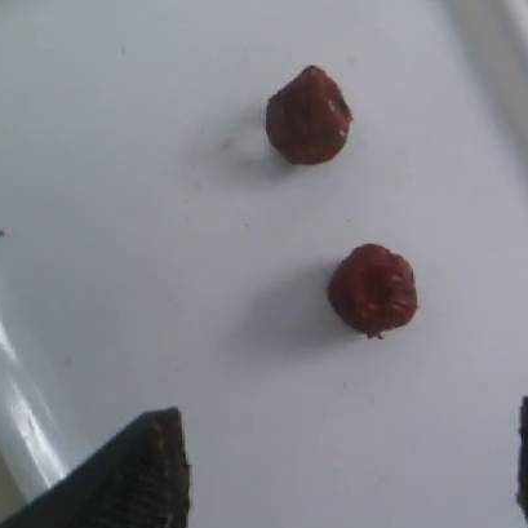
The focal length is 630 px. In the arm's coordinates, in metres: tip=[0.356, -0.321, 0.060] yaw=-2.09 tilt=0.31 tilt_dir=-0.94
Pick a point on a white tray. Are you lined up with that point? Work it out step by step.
White tray: pixel (155, 274)
Going straight down, the gripper lands at: (315, 364)
Gap right in the image ≈ -0.048 m
Gap up in the image ≈ 0.028 m
Image right, in the arm's axes = (cos(yaw), sin(yaw)) = (cos(-2.09), sin(-2.09)) = (-0.496, -0.868)
Image up, in the arm's axes = (-sin(yaw), cos(yaw)) = (0.868, -0.496)
Move = gap right * image right + gap up * image up = -0.048 * (-0.496, -0.868) + 0.028 * (0.868, -0.496) = (0.048, 0.028) m
Goal = tip + move = (0.356, -0.321) + (0.048, 0.028) = (0.404, -0.293) m
Length of the move = sqrt(0.048^2 + 0.028^2) = 0.056 m
Lined up (within 0.02 m)? 0.056 >= 0.02, so no
